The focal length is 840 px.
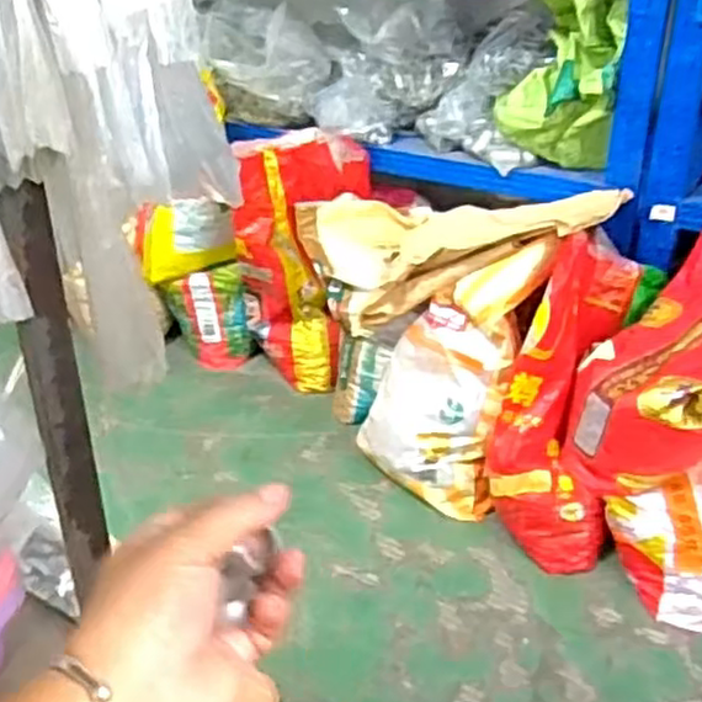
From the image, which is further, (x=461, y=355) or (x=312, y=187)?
(x=312, y=187)

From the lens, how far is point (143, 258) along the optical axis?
2.194 meters

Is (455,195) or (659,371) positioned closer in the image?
(659,371)

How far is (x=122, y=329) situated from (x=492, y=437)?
1.147 metres

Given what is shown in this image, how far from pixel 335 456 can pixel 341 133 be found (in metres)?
0.768

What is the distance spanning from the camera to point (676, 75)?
1636 millimetres

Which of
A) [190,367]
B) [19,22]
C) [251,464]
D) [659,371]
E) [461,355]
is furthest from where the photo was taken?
[190,367]

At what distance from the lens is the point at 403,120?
205.7 centimetres

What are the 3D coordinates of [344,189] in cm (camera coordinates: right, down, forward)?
(-1.6, -38.9, 203.6)

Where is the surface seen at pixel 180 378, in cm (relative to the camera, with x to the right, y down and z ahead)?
(-46.2, 7.6, 229.3)

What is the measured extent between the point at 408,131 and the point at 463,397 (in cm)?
76.8

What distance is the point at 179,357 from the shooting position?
2.295 m

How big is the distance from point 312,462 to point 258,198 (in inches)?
24.64

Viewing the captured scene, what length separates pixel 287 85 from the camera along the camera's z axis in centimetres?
215.4

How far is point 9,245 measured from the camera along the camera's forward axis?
50.3 centimetres

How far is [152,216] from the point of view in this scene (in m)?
2.185

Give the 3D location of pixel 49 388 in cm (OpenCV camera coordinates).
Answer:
(-20.0, 2.5, 56.4)

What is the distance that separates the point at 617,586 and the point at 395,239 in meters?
0.932

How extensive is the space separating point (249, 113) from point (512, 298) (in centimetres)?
102.6

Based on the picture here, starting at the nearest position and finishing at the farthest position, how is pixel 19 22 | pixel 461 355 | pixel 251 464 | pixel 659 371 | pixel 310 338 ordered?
pixel 19 22
pixel 659 371
pixel 461 355
pixel 251 464
pixel 310 338

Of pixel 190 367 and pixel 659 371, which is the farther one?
pixel 190 367

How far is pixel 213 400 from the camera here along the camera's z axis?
228.7 cm

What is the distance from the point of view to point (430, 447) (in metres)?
1.683
